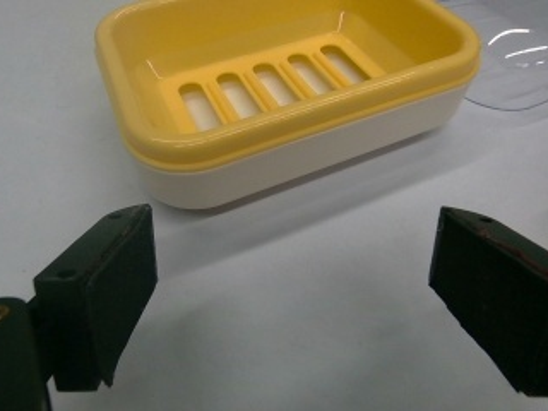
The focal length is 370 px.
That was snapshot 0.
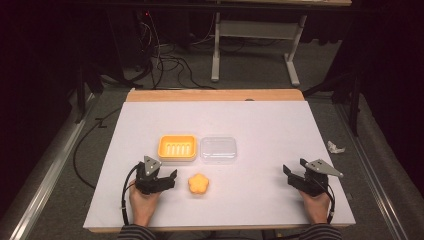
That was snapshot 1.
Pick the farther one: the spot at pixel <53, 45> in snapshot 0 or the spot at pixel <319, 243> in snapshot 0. the spot at pixel <53, 45> in snapshot 0
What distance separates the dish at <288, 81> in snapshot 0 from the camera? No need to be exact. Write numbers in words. six inches
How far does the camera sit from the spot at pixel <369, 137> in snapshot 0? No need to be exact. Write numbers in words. five inches
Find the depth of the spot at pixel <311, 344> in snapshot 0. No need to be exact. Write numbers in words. four inches
